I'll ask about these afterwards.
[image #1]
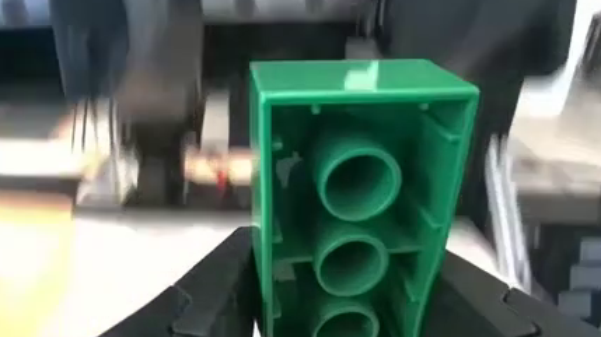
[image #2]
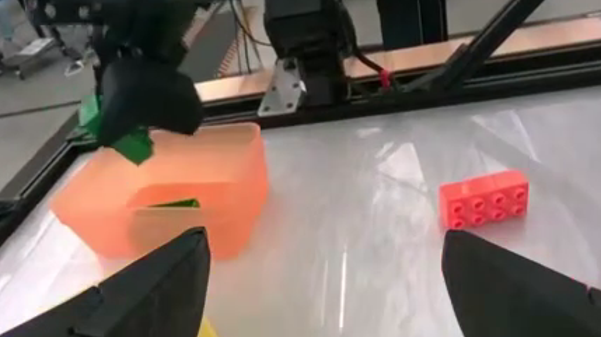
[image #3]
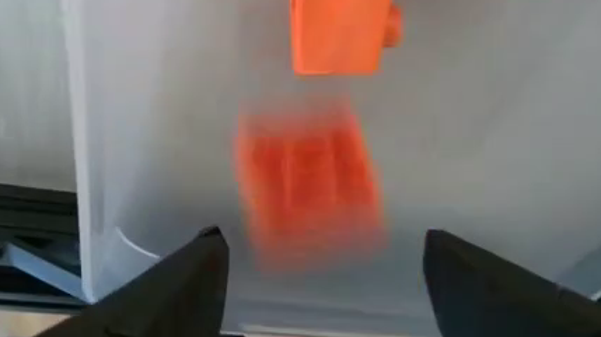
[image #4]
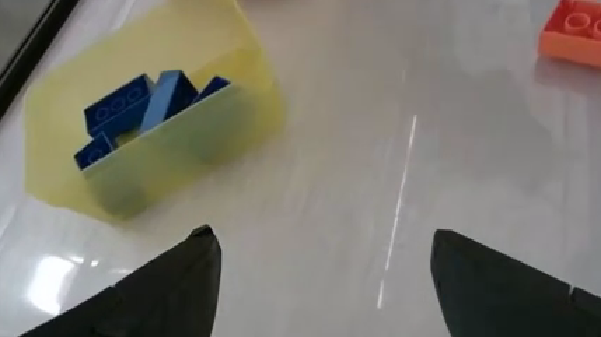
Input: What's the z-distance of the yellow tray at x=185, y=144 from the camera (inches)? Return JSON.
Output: {"estimate_in": 12}
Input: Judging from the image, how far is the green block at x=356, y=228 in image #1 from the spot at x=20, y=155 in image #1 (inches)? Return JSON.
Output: {"estimate_in": 25}
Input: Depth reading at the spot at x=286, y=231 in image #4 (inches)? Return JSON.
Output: {"estimate_in": 11}
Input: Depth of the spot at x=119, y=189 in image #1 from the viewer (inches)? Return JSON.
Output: {"estimate_in": 20}
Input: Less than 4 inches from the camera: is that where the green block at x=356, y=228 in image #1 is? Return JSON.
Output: {"estimate": true}
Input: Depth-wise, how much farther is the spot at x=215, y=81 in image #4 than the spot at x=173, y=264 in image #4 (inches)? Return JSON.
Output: {"estimate_in": 10}
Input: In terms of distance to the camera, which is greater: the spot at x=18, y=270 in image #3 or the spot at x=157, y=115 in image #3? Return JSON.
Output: {"estimate": "spot at x=18, y=270 in image #3"}
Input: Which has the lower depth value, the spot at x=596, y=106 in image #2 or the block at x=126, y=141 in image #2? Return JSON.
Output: {"estimate": "block at x=126, y=141 in image #2"}
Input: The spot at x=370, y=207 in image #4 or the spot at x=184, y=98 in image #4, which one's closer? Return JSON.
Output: {"estimate": "spot at x=370, y=207 in image #4"}
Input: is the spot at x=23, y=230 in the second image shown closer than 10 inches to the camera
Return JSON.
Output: {"estimate": false}
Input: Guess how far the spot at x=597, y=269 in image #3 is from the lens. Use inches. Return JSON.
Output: {"estimate_in": 8}
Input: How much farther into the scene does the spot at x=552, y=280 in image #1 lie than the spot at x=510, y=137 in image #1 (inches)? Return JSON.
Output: {"estimate_in": 3}
